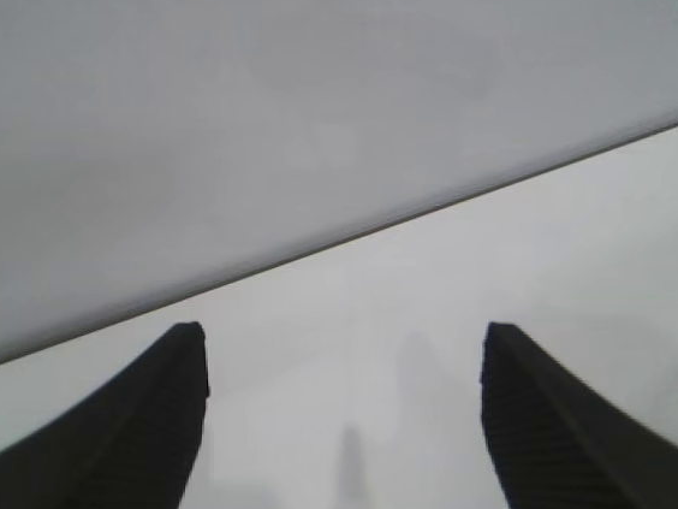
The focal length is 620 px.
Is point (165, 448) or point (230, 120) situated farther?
point (230, 120)

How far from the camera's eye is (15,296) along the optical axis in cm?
35.8

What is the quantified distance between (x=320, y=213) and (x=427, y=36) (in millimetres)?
141

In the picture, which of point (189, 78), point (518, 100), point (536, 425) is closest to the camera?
point (536, 425)

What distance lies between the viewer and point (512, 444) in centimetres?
10.6

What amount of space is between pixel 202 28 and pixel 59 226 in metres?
0.139

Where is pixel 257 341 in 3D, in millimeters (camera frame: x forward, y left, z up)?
(370, 48, -51)

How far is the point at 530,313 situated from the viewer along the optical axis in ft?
1.255

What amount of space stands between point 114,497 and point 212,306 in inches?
12.25

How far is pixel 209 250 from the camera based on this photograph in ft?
1.298

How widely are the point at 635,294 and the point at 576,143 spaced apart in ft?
0.448

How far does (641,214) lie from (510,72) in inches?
5.60

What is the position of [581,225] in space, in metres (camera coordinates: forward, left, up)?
(0.421, -0.164, 0.020)

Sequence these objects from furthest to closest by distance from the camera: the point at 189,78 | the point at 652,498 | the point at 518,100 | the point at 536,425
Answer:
the point at 518,100 → the point at 189,78 → the point at 536,425 → the point at 652,498

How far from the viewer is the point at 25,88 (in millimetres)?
255

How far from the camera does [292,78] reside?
0.304 metres

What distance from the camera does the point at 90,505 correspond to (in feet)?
0.236

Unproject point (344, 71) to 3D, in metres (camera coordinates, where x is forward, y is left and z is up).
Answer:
(0.312, -0.003, 0.093)

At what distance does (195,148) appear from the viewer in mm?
319

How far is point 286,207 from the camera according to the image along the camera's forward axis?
0.390m

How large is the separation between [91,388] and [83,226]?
92mm

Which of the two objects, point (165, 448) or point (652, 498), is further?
point (165, 448)

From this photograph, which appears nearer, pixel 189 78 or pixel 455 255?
pixel 189 78
